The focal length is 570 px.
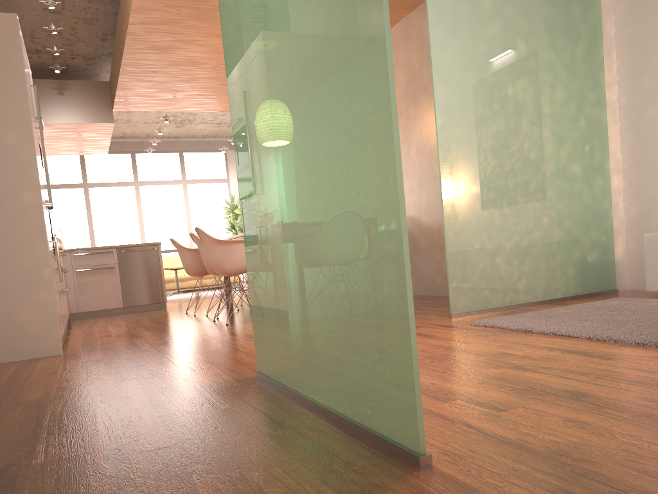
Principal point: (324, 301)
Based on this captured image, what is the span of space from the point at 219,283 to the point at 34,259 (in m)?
7.31

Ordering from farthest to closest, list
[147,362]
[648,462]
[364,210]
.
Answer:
[147,362] → [364,210] → [648,462]

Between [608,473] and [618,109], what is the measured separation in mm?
4156

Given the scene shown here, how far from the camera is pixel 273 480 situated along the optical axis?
130 centimetres

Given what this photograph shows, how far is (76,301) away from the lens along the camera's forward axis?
281 inches

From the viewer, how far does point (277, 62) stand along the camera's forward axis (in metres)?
1.83

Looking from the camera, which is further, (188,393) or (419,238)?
(419,238)

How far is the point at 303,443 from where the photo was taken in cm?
154

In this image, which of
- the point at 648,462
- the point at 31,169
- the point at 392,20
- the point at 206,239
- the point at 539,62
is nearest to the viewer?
the point at 648,462

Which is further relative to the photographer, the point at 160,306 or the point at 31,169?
the point at 160,306

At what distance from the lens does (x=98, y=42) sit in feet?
23.1

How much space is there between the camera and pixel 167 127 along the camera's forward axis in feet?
37.6

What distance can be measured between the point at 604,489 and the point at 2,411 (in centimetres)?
220

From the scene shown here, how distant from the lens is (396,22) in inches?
227

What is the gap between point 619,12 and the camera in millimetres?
4347

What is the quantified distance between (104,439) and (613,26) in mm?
4702

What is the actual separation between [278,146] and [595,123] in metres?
3.36

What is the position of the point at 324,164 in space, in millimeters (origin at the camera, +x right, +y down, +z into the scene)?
(-2, -385, 1594)

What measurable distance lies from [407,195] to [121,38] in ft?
11.2

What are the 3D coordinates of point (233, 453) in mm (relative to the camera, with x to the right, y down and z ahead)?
(-245, 404, 1518)

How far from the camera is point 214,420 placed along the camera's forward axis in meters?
1.85

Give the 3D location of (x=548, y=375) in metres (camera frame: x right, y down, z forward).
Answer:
(0.80, 0.26, 2.04)

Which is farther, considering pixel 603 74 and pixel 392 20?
pixel 392 20
